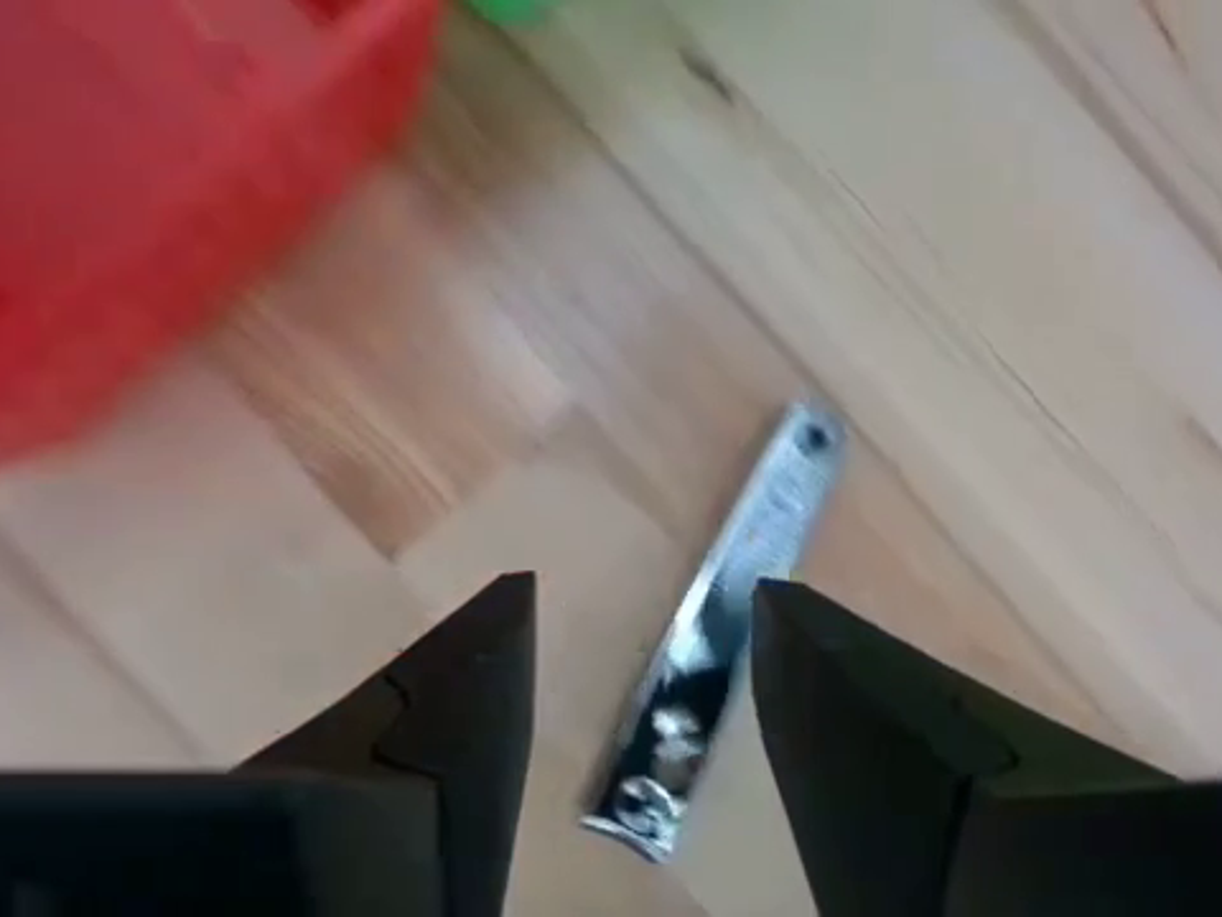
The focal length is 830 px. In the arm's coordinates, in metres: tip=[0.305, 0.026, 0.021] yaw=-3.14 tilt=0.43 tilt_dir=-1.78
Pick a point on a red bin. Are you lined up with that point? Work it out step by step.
Red bin: pixel (42, 164)
Going straight down, the gripper lands at: (608, 580)
Error right in the picture: about -0.097 m
Error up in the picture: about 0.070 m
Picture right, in the arm's axes = (cos(yaw), sin(yaw)) = (cos(-3.14), sin(-3.14)) = (-1.000, -0.002)
Picture up, in the arm's axes = (-sin(yaw), cos(yaw)) = (0.002, -1.000)
Move = error right * picture right + error up * picture up = -0.097 * (-1.000, -0.002) + 0.070 * (0.002, -1.000) = (0.097, -0.070) m
New position = tip + move = (0.305, 0.026) + (0.097, -0.070) = (0.402, -0.044) m
Length of the move = sqrt(0.097^2 + (-0.070)^2) = 0.120 m
Lined up (within 0.02 m)? 0.120 >= 0.02, so no
